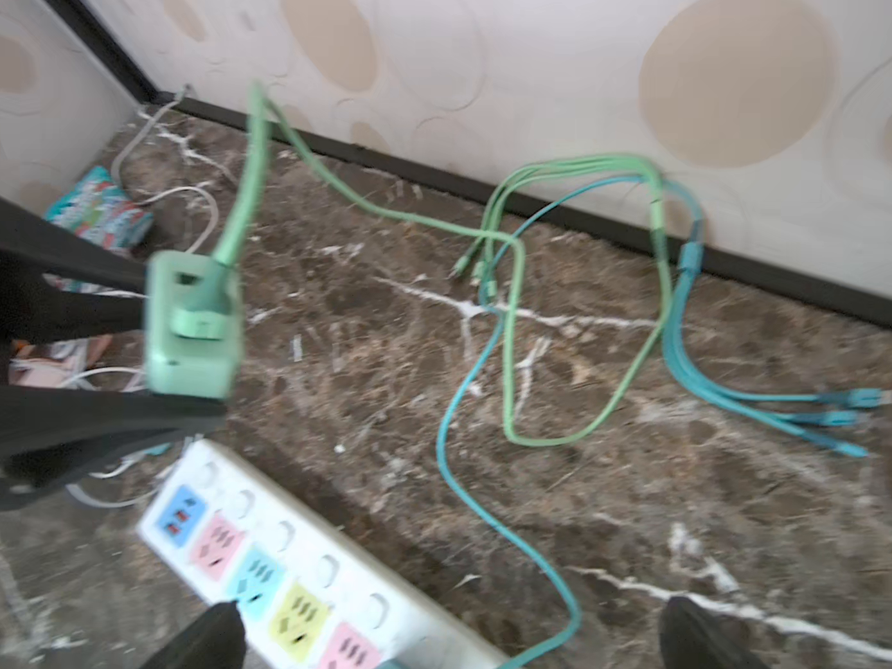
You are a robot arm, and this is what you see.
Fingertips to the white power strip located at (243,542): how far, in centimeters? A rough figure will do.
26 cm.
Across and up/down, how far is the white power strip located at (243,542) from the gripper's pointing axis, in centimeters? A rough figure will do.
14 cm left and 15 cm down.
